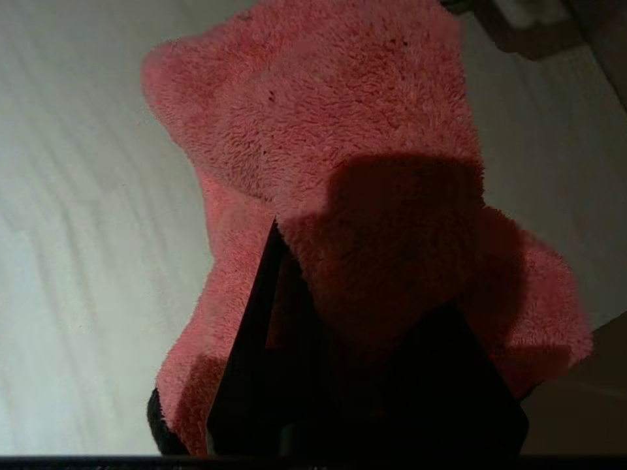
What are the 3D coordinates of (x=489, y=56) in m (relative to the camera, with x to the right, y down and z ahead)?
(0.118, -0.120, 0.282)

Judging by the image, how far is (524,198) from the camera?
0.274 meters

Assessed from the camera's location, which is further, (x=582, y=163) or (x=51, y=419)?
(x=582, y=163)

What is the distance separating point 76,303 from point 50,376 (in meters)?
0.041

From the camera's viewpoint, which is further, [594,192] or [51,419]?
[594,192]

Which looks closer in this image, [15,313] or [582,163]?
[15,313]

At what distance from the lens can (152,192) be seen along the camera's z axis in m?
0.247

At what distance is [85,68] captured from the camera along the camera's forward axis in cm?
25.2

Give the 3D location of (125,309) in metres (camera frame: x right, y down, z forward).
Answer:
(-0.107, 0.042, 0.236)

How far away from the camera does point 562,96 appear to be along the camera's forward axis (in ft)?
0.935

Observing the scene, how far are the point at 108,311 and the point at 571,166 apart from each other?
12.02 inches

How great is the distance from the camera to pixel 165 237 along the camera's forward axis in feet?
0.801

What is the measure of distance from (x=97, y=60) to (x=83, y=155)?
0.060 metres

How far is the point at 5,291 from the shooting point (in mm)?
230

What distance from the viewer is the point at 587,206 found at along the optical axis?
27.8 cm

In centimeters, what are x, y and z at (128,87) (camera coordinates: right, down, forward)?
(-11.2, -9.0, 25.4)

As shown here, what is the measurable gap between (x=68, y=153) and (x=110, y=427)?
0.518ft

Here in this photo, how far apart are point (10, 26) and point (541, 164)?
34.6 cm

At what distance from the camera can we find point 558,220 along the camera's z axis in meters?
0.275

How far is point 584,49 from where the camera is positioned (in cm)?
29.0

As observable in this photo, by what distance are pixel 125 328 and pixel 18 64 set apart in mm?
171
